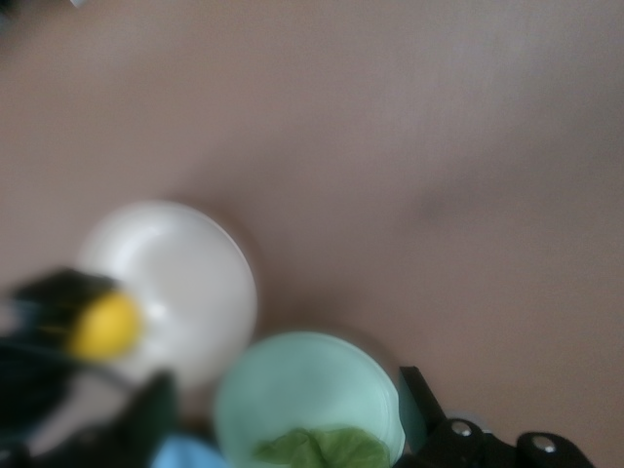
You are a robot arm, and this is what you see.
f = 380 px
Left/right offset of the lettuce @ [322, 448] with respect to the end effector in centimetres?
2.1 right
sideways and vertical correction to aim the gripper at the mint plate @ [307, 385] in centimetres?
0.6 right, 12.5 down
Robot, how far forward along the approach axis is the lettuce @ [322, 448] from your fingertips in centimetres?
20.9
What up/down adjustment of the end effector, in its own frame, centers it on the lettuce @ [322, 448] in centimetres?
19.0 down
